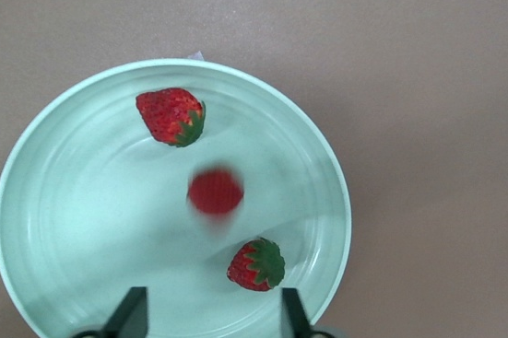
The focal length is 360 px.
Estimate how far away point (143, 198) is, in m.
0.215
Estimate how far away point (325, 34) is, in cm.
21.1
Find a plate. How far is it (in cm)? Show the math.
Pixel: (41, 175)
Endpoints: (15, 145), (331, 299)
Size in pixels = √((331 − 15)² + (299 − 145)²) = 352 px
True size ≈ 19.5 cm
Depth = focal length × true size / size in pixels = 360 × 19.5 / 352 = 19.9 cm
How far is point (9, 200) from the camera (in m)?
0.184
